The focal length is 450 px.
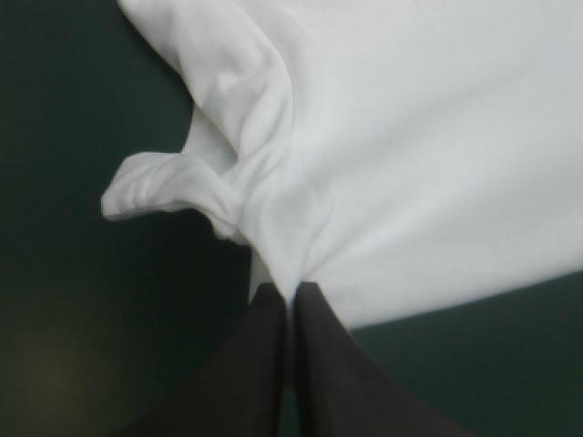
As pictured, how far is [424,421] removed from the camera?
61 millimetres

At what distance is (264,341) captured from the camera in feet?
0.283

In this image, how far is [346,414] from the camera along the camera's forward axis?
0.206ft

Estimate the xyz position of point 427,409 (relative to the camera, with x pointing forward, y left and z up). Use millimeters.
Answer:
(65, -20, -31)

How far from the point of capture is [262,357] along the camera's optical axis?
81 millimetres

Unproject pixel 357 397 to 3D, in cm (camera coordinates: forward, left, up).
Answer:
(6.8, -1.0, -3.0)

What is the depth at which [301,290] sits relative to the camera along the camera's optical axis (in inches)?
4.27

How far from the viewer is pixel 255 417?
6.2cm

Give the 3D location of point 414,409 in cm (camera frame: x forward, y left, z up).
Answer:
(6.5, -1.8, -3.0)

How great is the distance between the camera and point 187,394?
2.71 inches

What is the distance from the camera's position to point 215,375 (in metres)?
0.075

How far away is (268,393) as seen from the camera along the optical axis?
70mm

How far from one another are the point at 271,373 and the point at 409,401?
2.3 centimetres
